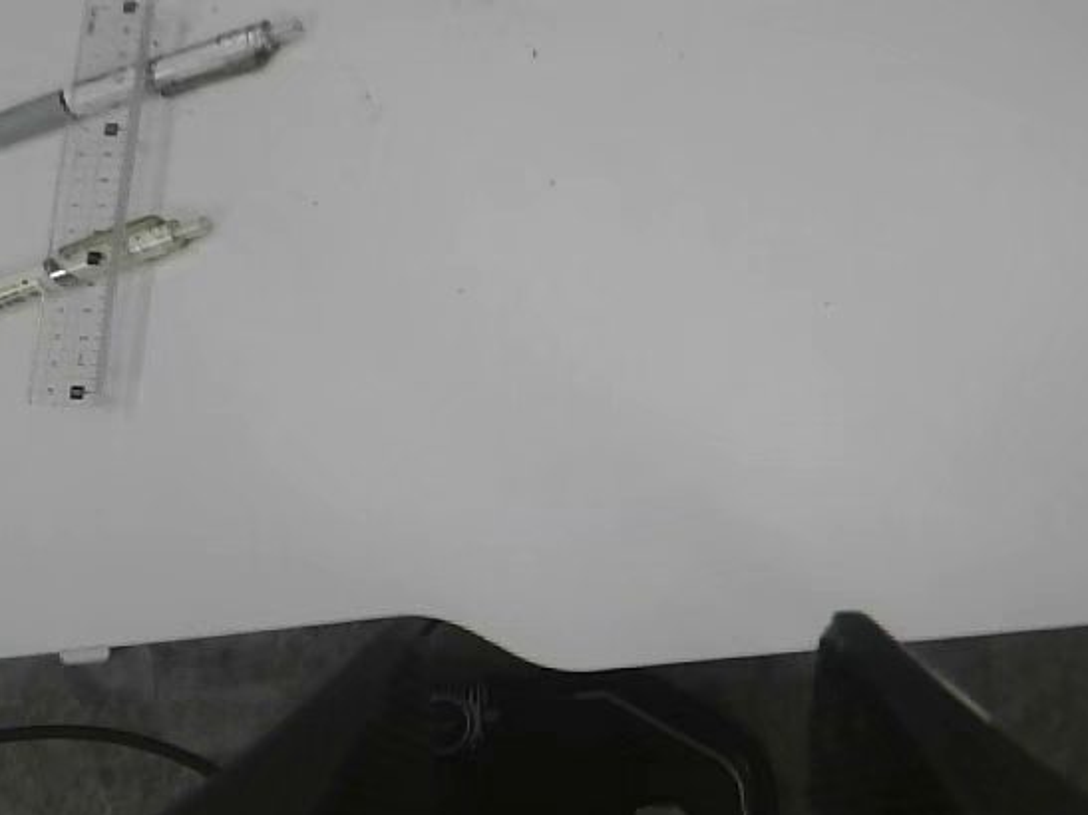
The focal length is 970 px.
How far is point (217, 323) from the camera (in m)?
0.362
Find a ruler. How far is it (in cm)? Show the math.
Pixel: (100, 148)
Opposite edges: (57, 197), (128, 206)
Size in pixels = sqrt((128 - 57)^2 + (206 - 197)^2) = 72 px
True size ≈ 2.8 cm
Distance from the camera = focal length * true size / size in pixels = 970 * 2.8 / 72 = 37.7 cm
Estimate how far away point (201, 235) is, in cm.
36.6
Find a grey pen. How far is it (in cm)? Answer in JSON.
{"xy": [237, 50], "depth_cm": 36.8}
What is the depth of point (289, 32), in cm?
37.4
